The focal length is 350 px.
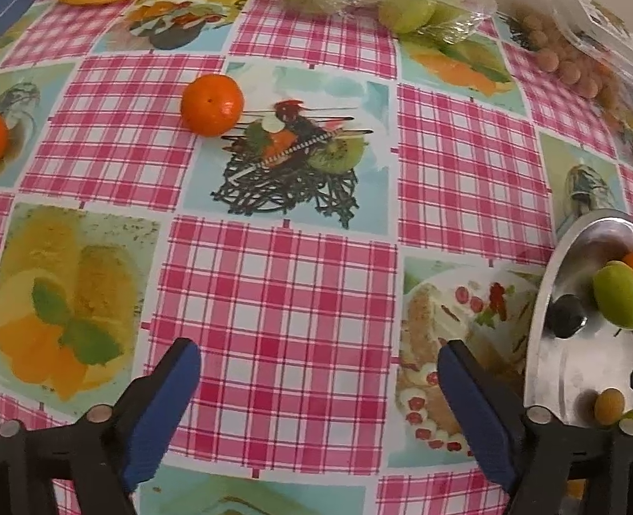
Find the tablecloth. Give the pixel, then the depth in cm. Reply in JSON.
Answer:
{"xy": [275, 300], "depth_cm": 17.4}

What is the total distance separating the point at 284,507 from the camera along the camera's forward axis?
0.142 meters

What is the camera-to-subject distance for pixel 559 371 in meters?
0.180

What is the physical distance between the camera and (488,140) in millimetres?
223

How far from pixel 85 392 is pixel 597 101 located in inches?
20.40

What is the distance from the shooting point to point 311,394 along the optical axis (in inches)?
6.39

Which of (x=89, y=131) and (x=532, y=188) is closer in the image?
(x=89, y=131)

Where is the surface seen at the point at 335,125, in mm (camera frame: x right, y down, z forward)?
(12, -83, 210)

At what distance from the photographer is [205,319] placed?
0.545 ft

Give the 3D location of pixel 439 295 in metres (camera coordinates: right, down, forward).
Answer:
(0.067, 0.021, 0.185)

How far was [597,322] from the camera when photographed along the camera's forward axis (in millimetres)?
194

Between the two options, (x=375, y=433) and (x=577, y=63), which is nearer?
(x=375, y=433)

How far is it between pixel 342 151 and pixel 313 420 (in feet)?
0.496

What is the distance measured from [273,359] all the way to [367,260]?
7.0 centimetres

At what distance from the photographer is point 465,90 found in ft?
0.768

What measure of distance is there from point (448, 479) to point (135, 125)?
0.282 meters

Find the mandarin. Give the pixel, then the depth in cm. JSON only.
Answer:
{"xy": [212, 103], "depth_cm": 17.2}

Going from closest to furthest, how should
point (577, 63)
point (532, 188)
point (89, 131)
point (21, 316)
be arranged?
point (21, 316)
point (89, 131)
point (532, 188)
point (577, 63)

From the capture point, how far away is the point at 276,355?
166mm
